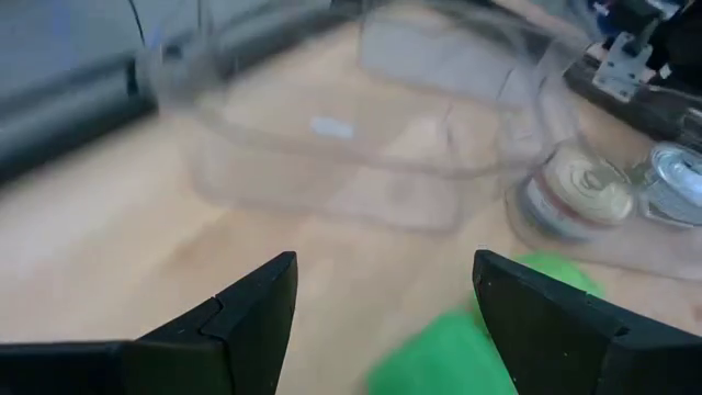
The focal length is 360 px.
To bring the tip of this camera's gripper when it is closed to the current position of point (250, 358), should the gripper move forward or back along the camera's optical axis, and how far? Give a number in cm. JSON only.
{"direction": "back", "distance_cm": 4.1}

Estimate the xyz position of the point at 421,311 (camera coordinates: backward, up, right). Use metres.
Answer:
(-0.255, -0.079, 0.049)

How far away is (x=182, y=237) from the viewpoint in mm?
249

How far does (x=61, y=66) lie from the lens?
307mm

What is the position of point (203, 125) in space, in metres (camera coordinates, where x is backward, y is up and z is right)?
(-0.307, 0.066, -0.131)

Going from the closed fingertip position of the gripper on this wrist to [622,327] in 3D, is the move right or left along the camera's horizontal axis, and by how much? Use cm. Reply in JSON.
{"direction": "right", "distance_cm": 3.6}

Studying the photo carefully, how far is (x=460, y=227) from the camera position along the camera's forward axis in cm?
30.3

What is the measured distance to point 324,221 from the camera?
11.02 inches

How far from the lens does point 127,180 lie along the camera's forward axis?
0.866 feet

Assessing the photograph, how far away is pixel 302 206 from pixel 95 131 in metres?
0.169

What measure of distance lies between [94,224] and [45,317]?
63 millimetres

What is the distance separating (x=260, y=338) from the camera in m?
0.074

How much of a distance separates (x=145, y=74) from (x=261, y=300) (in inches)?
11.90

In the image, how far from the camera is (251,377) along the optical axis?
0.229 ft

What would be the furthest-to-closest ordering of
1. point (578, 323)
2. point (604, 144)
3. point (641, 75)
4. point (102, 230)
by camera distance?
point (641, 75) > point (604, 144) > point (102, 230) > point (578, 323)

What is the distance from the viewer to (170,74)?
1.005 ft

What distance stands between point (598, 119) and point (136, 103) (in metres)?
0.504

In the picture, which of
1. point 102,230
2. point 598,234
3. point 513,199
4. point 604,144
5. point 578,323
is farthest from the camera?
point 604,144

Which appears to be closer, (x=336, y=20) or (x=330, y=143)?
(x=330, y=143)

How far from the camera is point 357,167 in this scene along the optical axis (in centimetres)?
31.7

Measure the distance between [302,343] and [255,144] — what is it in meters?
0.170

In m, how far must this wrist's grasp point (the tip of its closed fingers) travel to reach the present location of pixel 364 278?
0.155

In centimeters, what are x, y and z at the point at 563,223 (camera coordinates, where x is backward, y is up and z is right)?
(-29.3, -1.8, 17.4)

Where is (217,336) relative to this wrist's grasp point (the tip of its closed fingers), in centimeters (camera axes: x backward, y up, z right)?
(5.1, -0.3, -3.3)

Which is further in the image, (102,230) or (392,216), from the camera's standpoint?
(392,216)

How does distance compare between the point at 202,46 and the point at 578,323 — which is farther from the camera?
the point at 202,46

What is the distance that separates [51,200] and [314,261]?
0.187 meters
